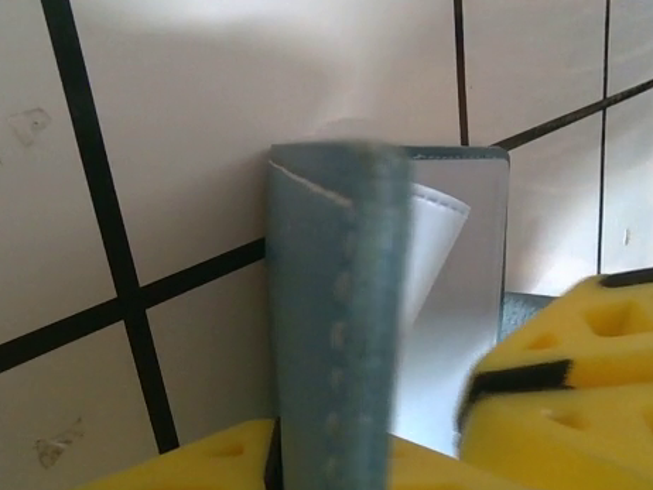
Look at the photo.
Between point 643,276 and point 472,418, the one closer to the camera is point 472,418.
As for point 0,85 and point 478,376, the farther away is point 478,376.
Point 137,229 sits 9 cm from the camera.
Looking at point 116,117 and point 397,407, the camera sits closer to point 116,117.
Between point 478,376 and point 0,85, the distance is 8 cm.
